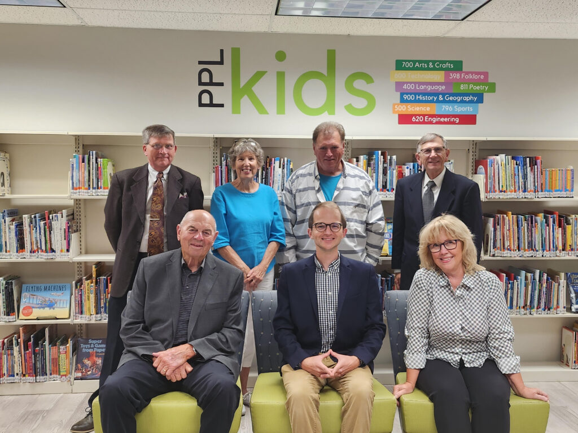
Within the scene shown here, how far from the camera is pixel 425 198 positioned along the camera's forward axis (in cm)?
307

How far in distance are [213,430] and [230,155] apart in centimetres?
176

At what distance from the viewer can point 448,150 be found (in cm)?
304

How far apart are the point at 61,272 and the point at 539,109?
14.4 ft

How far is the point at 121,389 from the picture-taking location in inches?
79.0

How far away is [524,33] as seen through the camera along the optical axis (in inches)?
151

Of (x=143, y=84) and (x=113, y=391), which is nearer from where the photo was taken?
(x=113, y=391)

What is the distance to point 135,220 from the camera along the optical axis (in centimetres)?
276

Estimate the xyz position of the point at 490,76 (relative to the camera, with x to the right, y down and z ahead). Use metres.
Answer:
(1.77, -1.23, 4.02)

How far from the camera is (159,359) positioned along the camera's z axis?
2.18 meters

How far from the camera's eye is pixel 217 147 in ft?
12.2

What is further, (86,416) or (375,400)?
(86,416)

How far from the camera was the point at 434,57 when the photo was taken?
3971 mm

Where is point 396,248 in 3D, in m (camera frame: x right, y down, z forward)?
(0.75, 0.22, 3.18)

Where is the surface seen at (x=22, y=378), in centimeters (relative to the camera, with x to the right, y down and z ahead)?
(-204, 125, 351)

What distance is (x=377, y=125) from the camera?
3984 mm

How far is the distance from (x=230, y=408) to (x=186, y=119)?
253 centimetres

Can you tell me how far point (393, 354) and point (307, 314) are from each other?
58 cm

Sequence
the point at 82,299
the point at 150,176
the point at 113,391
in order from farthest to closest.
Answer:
the point at 82,299 → the point at 150,176 → the point at 113,391

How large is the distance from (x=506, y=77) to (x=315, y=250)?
2497 mm

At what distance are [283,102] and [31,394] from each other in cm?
307

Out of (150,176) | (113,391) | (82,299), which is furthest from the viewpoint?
(82,299)

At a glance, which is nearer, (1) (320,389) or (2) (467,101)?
(1) (320,389)
